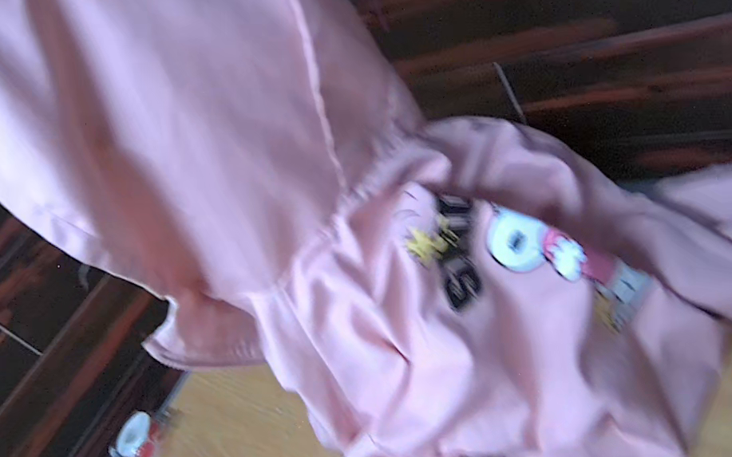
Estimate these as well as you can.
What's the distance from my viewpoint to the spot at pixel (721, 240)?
39.9 centimetres
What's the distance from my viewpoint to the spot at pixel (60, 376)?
68.7 centimetres
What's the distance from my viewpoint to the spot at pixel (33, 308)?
65.9 centimetres
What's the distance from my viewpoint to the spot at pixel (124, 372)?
75.1 centimetres
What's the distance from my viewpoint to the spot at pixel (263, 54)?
24.3 centimetres
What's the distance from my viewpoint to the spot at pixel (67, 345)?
69.2 centimetres
